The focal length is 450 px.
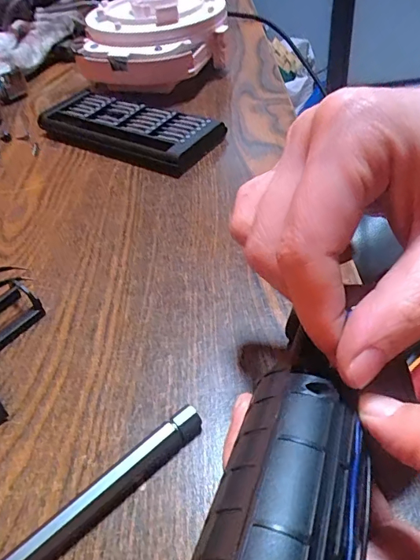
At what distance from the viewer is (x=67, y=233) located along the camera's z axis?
0.295m

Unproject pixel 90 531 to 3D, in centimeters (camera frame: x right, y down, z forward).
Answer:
(-4.4, 9.4, 16.7)

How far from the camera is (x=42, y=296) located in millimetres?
258

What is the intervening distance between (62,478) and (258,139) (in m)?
0.284

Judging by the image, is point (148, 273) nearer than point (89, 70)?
Yes

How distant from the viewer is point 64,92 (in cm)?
45.0

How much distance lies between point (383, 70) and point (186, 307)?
1965mm

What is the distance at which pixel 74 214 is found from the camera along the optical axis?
308mm

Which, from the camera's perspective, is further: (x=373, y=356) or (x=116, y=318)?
(x=116, y=318)

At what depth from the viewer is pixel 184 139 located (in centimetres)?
34.0

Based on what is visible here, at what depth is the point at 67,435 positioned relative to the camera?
0.640 feet

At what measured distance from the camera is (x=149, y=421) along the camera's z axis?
19.7 cm

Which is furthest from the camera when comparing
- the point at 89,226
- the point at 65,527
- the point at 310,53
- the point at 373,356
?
the point at 310,53

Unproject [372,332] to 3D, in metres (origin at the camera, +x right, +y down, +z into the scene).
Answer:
(0.044, 0.014, 0.121)

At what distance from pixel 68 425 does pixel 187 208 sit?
6.37 inches

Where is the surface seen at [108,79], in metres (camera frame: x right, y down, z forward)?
(-0.095, -0.189, 0.424)

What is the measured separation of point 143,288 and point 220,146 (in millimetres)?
157

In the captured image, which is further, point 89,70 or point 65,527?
point 89,70

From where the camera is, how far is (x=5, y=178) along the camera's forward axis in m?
0.350

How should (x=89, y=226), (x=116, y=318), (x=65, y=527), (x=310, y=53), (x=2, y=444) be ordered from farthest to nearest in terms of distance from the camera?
(x=310, y=53)
(x=89, y=226)
(x=116, y=318)
(x=2, y=444)
(x=65, y=527)

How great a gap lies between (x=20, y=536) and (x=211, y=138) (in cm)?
28.2

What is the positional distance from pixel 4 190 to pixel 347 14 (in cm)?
155.3

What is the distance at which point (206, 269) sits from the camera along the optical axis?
0.853 feet
